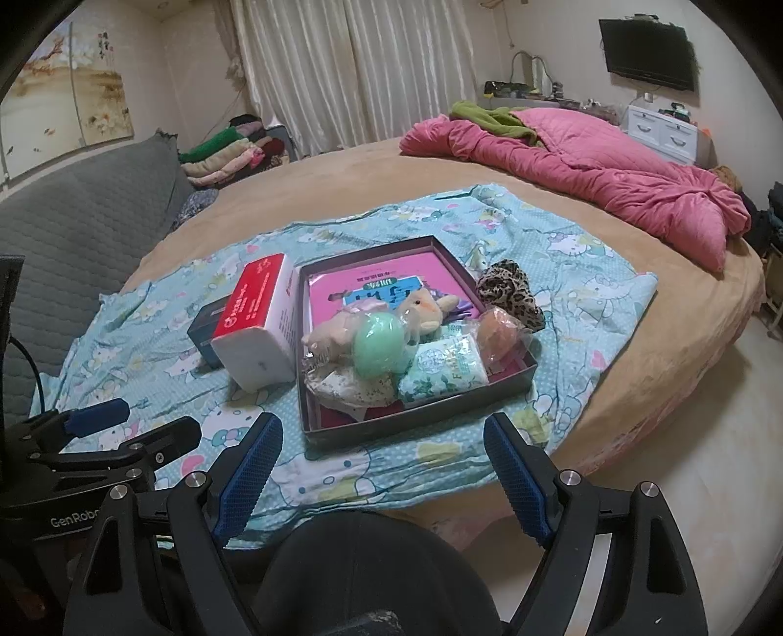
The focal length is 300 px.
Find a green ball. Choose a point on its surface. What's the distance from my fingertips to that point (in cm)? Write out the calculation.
Where the fingertips would meet: at (388, 418), depth ~ 12.9 cm
Green ball: at (379, 341), depth ~ 25.1 cm
Forward = object depth - fingertip depth = 25.1 - 12.9 = 12.2 cm
Right of the fingertips ~ -0.7 cm
Down from the fingertips ~ -3.1 cm
Total distance = sqrt(forward**2 + right**2 + down**2) = sqrt(12.2**2 + (-0.7)**2 + (-3.1)**2) = 12.6 cm
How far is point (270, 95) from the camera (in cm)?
194.7
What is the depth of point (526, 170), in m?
0.71
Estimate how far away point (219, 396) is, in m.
0.34
